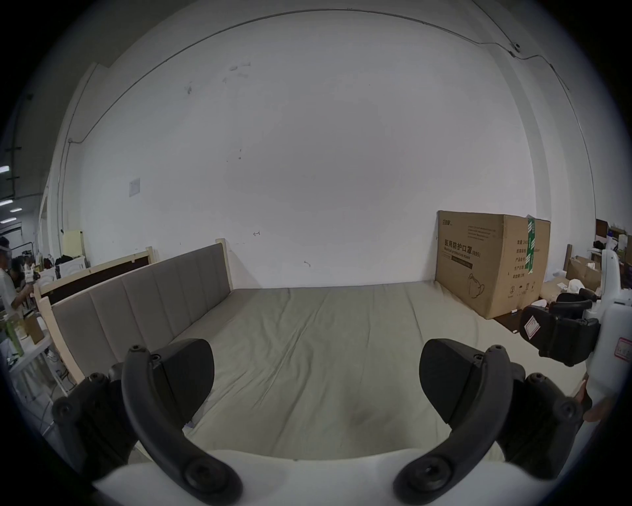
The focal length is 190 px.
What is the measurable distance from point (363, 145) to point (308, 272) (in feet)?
3.05

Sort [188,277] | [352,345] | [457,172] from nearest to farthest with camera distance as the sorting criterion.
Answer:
1. [352,345]
2. [188,277]
3. [457,172]

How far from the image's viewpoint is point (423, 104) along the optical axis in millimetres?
929

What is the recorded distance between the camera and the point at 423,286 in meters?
1.10

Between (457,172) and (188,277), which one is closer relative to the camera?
(188,277)

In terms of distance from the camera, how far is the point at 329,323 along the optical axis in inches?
31.84

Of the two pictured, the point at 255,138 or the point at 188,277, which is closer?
the point at 188,277

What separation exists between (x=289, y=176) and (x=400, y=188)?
0.73 metres

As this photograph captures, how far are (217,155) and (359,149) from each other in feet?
3.30

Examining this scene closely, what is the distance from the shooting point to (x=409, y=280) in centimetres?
123.1

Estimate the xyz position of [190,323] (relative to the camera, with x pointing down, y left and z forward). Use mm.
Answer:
(364, 653, 789)

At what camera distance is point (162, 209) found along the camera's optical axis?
1.24 m

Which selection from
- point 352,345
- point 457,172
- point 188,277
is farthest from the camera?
point 457,172

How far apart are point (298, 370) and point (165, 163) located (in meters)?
1.82

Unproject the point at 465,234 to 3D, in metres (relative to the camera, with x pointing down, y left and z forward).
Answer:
(-0.110, -0.838, 0.834)

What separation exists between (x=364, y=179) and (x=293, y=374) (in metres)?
1.12

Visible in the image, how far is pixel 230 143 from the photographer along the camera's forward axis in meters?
1.11

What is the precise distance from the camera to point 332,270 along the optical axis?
125.5 centimetres

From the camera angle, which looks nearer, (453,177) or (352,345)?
(352,345)

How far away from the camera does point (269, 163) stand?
3.713 ft

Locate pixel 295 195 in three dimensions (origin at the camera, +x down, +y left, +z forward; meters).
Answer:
(-0.378, 0.136, 1.169)

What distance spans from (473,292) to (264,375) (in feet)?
3.44

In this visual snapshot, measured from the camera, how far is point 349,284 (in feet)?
4.15
